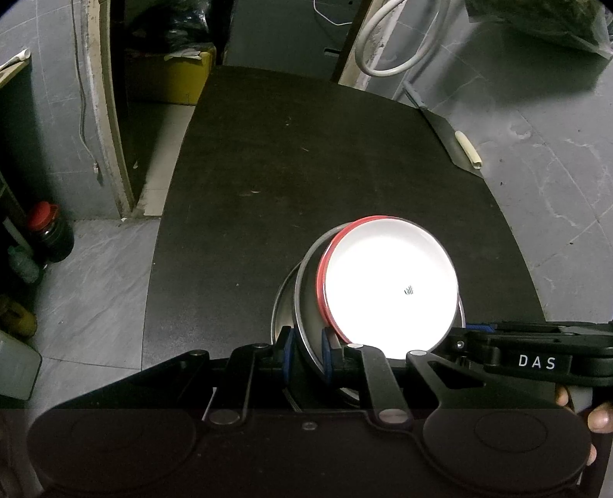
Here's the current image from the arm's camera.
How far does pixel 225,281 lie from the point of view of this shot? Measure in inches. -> 8.6 inches
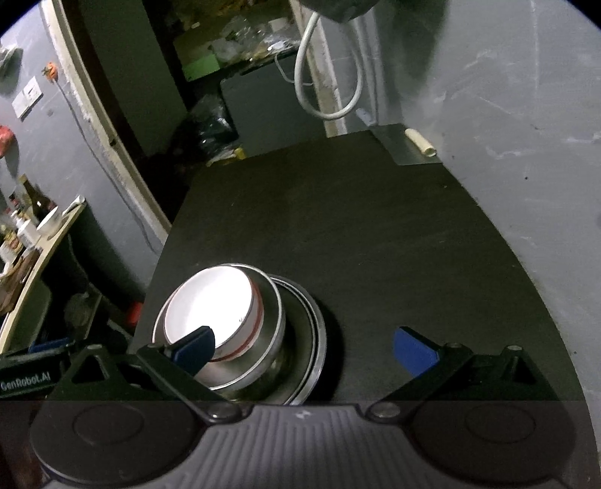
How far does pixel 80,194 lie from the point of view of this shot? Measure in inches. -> 32.5 inches
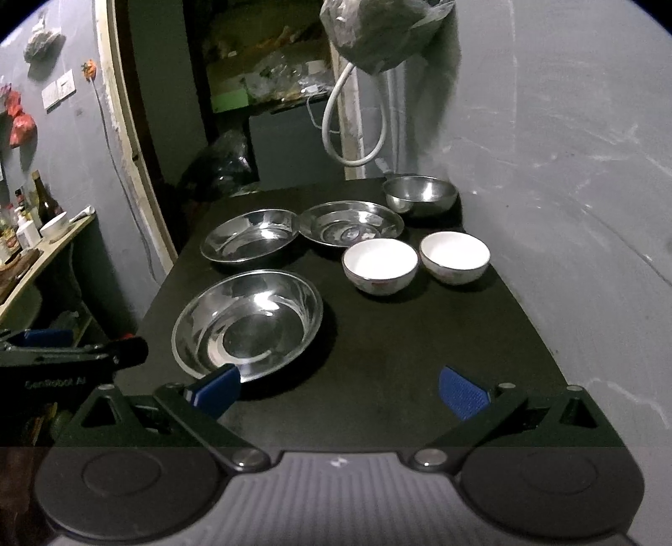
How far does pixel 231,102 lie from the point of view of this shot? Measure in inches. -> 65.3 inches
